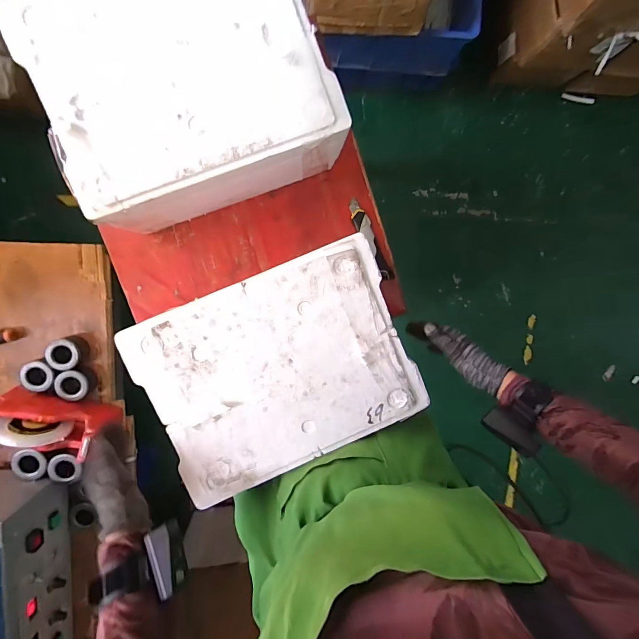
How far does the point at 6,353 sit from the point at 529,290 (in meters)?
1.660

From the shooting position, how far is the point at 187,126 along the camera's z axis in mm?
442

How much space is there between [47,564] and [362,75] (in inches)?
61.01

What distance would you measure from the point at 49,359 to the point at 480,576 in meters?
0.754

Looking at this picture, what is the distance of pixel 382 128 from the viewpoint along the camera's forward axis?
126.5cm

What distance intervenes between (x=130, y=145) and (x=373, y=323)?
0.405 m

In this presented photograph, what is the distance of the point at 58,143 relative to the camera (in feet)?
1.430

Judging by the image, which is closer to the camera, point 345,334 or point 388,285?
point 345,334

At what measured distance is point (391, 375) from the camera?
0.520 meters

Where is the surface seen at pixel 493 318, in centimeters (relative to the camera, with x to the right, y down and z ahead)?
(71.4, -0.8, 140.3)

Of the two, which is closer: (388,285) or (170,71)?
(170,71)

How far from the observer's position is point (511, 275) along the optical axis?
1.419m

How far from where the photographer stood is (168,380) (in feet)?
1.620

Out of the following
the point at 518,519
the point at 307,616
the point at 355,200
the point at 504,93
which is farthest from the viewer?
the point at 504,93

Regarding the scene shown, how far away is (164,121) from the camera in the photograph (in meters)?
0.438

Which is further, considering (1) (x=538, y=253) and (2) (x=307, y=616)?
(1) (x=538, y=253)

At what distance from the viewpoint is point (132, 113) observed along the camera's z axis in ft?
1.426

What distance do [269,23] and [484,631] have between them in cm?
64.1

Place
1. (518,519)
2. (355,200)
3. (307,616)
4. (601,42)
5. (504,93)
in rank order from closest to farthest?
(307,616)
(518,519)
(355,200)
(601,42)
(504,93)

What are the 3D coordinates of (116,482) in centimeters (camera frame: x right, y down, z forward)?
(-25.3, 20.2, 45.1)

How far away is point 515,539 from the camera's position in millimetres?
253

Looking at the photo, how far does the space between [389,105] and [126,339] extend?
1.212 metres

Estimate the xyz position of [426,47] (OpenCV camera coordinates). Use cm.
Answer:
(33.1, -84.0, 99.8)
